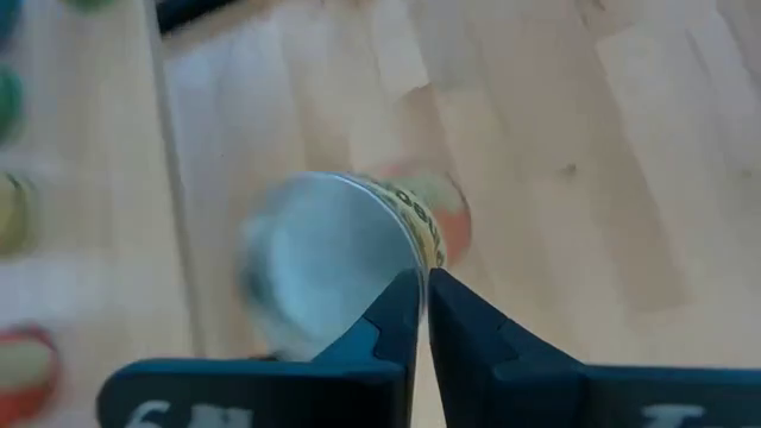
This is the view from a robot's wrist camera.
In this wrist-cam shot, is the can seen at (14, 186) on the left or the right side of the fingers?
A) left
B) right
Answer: A) left
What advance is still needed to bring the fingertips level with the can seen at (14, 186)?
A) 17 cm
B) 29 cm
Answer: A) 17 cm
